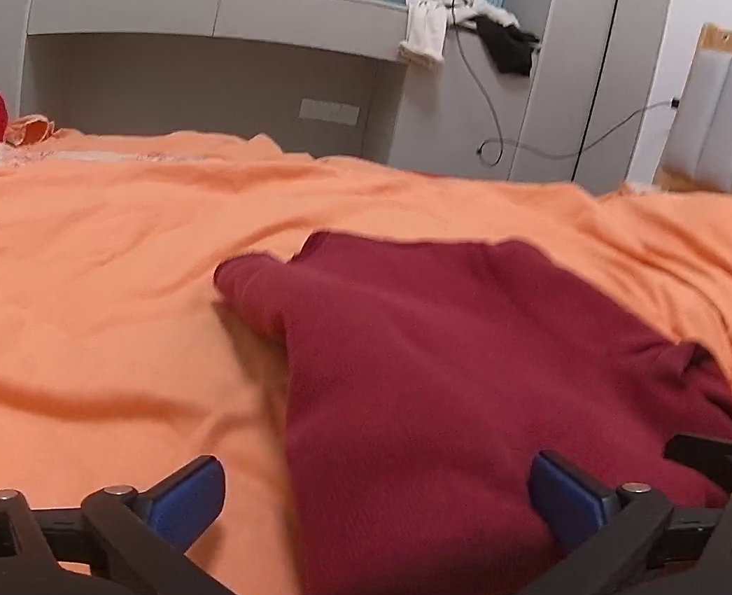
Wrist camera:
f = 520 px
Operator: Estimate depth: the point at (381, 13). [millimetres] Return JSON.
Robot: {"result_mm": 1632}
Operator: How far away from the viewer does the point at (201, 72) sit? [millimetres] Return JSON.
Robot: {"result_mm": 2053}
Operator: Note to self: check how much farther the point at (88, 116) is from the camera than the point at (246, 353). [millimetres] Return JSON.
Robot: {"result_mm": 1736}
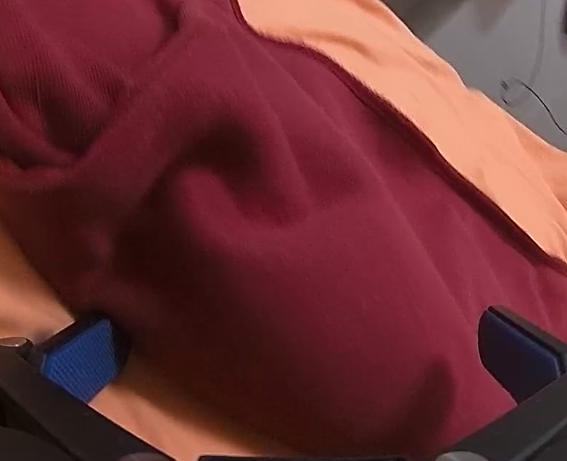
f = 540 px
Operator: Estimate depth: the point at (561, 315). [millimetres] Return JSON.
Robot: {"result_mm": 397}
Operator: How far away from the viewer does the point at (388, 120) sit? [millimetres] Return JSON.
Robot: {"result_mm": 349}
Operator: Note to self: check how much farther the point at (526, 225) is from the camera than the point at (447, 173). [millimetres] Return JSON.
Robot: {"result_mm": 147}
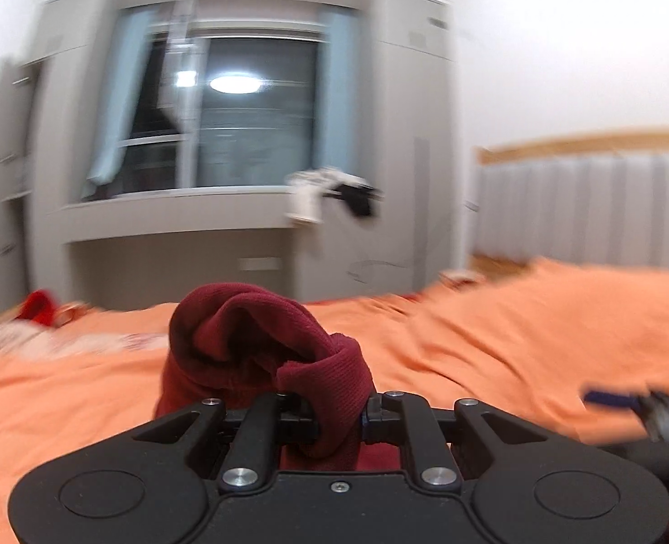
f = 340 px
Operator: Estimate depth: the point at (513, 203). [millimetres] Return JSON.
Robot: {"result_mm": 1315}
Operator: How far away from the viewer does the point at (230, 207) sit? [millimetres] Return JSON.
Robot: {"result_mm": 1753}
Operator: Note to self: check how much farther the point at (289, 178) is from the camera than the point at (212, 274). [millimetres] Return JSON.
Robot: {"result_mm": 354}
